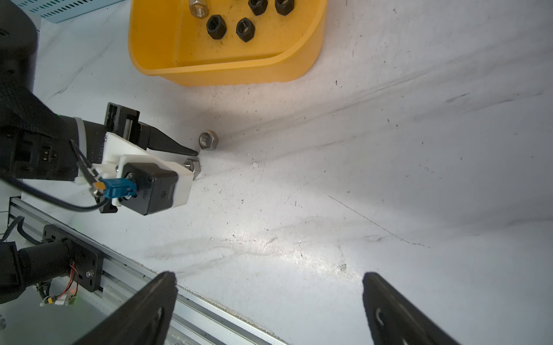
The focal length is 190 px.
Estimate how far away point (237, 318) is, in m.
0.252
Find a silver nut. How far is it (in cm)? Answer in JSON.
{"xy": [208, 139], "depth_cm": 27.0}
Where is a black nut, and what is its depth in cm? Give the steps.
Location: (244, 26)
Opposite edges: (238, 22), (253, 37)
Size in pixels = sqrt((253 - 238)^2 + (37 - 22)^2) = 21 px
Real size ≈ 2.6 cm
Distance from the camera = focal length * real size / size in pixels = 190 * 2.6 / 21 = 23.5 cm
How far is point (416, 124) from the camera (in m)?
0.184
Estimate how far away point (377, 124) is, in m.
0.197
